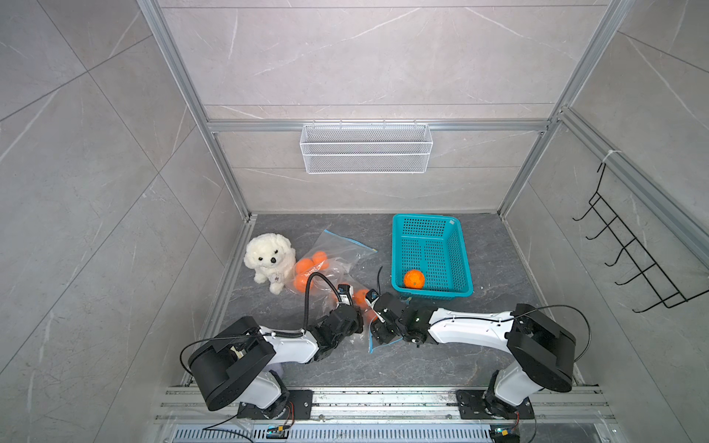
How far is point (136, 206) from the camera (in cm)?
67.2
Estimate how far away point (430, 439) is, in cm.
70.3
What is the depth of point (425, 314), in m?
0.633
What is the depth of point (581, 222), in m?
0.835
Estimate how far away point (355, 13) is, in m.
0.709
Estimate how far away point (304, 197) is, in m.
1.200
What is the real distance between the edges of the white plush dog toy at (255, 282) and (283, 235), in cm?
23.5
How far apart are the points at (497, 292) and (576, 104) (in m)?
0.664
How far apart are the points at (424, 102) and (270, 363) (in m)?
0.864
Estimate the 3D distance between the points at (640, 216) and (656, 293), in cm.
18.9
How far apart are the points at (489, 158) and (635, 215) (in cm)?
49.3
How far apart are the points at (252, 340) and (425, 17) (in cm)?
88.4
